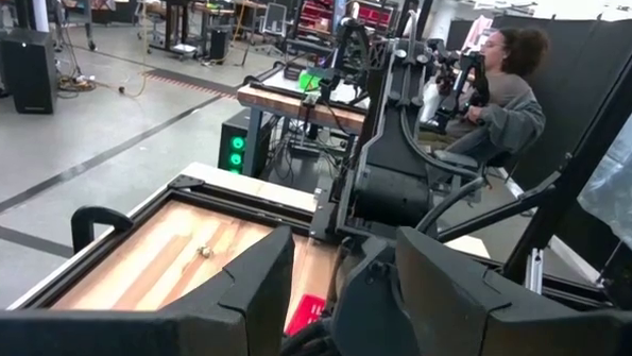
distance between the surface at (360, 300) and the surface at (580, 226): 3.2 m.
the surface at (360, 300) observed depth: 0.2 m.
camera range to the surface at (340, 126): 1.7 m.
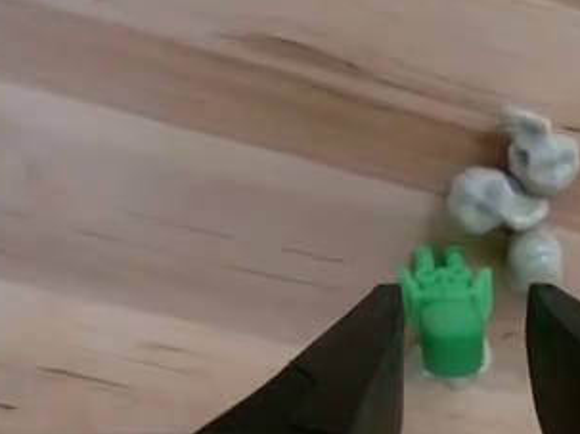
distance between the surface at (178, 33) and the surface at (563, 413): 0.1 m.
